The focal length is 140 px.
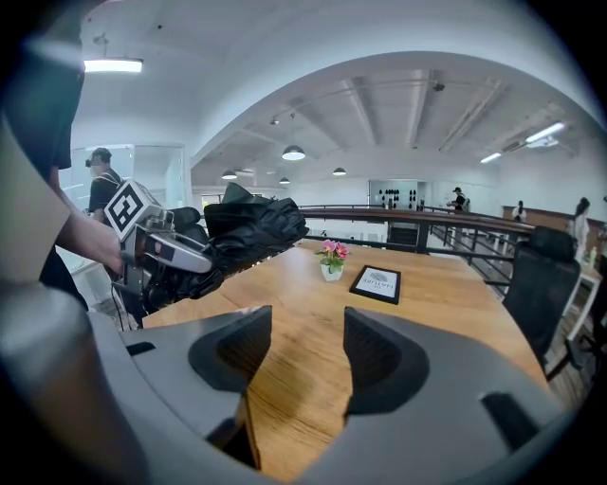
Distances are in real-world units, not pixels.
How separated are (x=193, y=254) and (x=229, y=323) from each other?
157mm

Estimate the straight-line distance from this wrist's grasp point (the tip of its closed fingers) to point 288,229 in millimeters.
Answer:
127

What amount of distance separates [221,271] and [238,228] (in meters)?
0.07

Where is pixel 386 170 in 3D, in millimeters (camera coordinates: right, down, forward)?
(3283, -2776, 5033)

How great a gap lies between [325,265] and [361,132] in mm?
5400

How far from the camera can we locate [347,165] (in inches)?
218.61

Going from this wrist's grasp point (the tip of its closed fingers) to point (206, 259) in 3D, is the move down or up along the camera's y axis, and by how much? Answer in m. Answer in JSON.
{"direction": "up", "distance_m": 0.025}

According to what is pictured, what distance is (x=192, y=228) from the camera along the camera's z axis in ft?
3.36

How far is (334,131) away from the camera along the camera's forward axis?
396.6cm

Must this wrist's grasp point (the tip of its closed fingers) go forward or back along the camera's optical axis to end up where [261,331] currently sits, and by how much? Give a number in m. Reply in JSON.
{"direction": "back", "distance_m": 0.027}

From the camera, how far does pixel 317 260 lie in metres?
0.70

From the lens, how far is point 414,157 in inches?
164.29

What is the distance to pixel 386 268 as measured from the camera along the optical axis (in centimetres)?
55.6

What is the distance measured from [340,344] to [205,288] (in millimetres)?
274

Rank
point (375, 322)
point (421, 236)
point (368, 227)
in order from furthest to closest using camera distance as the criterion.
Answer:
point (368, 227) → point (421, 236) → point (375, 322)

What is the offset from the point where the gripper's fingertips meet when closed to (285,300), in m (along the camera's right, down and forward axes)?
(-0.052, 0.132, 0.300)

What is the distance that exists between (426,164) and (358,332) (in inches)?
263.39

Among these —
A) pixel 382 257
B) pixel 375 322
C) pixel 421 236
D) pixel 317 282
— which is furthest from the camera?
pixel 421 236

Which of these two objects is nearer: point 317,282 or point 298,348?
point 298,348

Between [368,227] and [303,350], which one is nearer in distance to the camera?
[303,350]

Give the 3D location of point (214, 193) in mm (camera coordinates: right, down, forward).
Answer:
(-3460, -1739, 4788)

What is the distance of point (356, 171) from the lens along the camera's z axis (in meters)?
5.61

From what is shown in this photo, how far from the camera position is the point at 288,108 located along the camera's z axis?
8.714 feet

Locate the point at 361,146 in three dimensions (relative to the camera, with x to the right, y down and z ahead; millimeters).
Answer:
(2203, -3646, 4816)

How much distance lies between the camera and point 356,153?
5.12m

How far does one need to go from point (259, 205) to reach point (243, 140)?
17.097ft

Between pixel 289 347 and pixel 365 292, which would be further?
pixel 365 292
